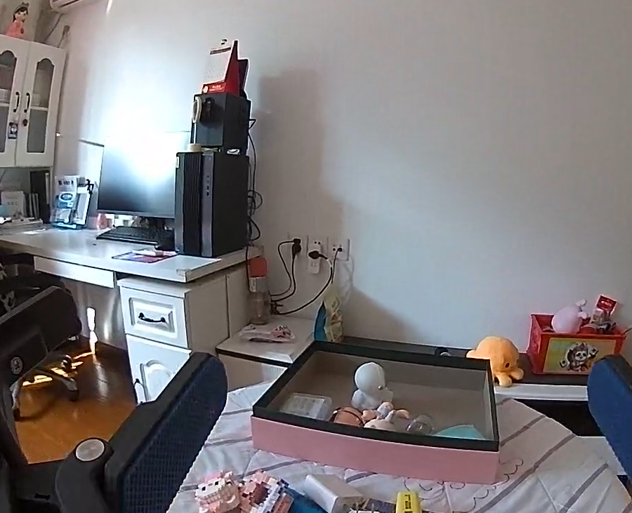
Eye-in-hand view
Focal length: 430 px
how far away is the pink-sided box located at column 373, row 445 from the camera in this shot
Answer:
around 43.8 centimetres
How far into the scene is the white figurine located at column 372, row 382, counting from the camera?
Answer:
around 55.8 centimetres
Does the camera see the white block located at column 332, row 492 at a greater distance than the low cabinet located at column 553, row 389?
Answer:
no
